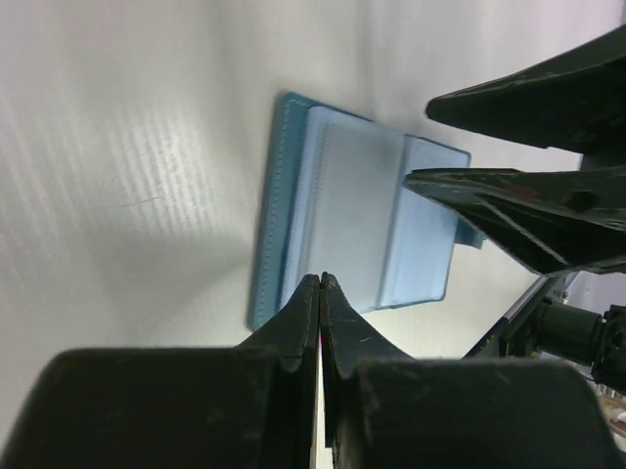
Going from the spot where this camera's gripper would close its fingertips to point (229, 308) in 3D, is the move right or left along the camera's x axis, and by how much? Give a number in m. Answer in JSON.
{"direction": "left", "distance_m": 0.038}

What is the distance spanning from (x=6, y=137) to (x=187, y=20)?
2.55 inches

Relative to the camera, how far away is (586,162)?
18.3cm

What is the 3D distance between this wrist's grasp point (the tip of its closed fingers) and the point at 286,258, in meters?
0.024

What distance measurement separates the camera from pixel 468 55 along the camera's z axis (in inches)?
9.89

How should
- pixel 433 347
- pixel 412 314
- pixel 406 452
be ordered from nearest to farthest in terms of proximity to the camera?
pixel 406 452
pixel 412 314
pixel 433 347

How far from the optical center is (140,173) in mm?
124

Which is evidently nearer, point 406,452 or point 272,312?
point 406,452

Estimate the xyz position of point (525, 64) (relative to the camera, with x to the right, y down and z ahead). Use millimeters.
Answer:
(176, -144, 320)

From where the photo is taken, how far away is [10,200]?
0.334 feet

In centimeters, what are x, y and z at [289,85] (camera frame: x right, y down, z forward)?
(-1.2, -6.2, 15.8)

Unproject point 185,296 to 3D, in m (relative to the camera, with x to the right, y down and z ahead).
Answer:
(-0.050, 0.023, 0.143)

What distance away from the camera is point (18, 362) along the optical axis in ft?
0.361

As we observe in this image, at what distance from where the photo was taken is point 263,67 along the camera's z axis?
148mm

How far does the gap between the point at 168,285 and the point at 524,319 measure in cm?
41.3

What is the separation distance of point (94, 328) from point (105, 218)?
3.6 centimetres

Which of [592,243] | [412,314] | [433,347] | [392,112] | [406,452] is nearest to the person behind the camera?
[406,452]

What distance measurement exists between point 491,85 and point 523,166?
224 mm

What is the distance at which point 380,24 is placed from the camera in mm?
189

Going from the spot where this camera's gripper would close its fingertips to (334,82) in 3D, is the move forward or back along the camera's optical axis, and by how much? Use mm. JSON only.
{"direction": "forward", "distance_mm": 25}

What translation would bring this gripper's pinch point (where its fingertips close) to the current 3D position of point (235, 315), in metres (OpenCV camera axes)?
(-0.036, 0.014, 0.011)

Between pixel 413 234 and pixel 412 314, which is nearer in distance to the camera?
pixel 413 234

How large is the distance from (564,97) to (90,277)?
0.191 meters

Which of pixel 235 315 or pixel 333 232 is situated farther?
pixel 333 232

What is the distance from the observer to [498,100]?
170mm

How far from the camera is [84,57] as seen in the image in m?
0.107

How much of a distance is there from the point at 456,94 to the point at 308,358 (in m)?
0.155
